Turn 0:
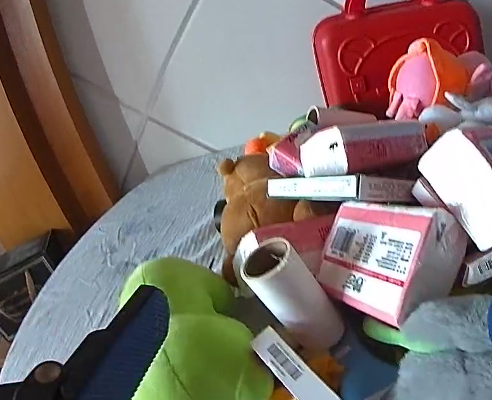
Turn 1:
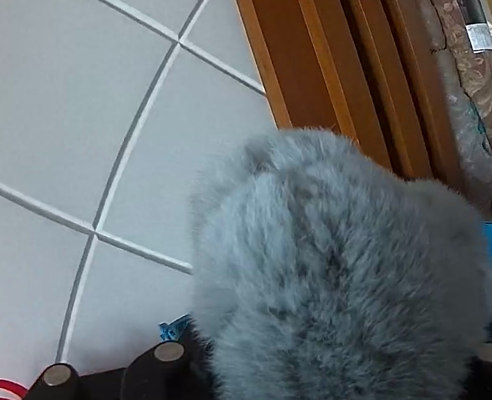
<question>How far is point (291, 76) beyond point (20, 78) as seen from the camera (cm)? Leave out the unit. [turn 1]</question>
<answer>13.9</answer>
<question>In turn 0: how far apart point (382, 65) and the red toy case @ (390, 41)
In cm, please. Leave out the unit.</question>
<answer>4.2</answer>
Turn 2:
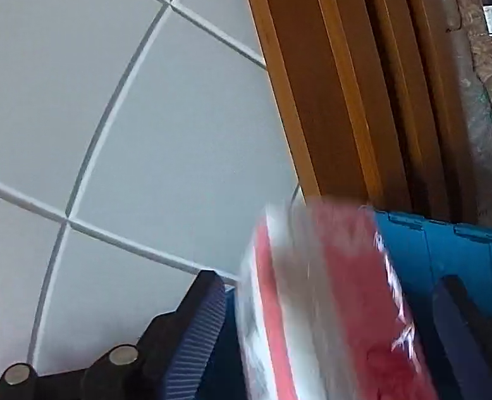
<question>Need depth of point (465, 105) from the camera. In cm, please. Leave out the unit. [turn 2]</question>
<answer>89.7</answer>
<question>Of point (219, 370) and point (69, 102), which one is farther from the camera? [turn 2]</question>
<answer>point (69, 102)</answer>
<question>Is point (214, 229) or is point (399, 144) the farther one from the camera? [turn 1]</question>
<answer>point (399, 144)</answer>
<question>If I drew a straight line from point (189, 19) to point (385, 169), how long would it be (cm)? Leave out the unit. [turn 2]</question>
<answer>48.8</answer>
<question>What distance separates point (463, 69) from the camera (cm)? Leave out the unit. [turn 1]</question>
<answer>101.5</answer>
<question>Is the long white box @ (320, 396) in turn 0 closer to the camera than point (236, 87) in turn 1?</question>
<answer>yes</answer>
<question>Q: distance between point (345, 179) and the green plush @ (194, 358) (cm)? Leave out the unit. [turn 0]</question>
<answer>18.6</answer>
